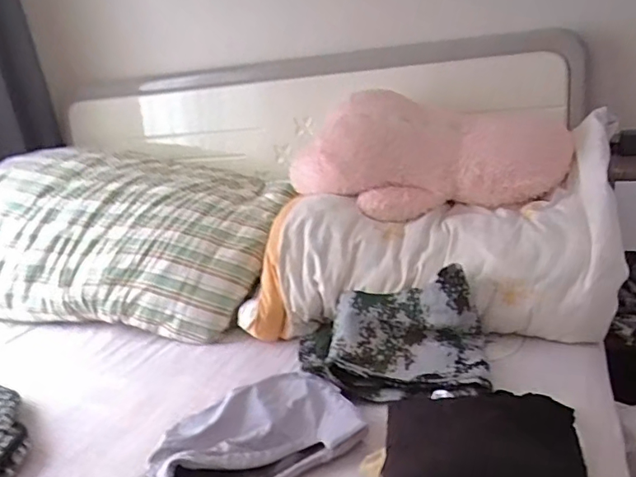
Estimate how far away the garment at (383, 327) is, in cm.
100.5
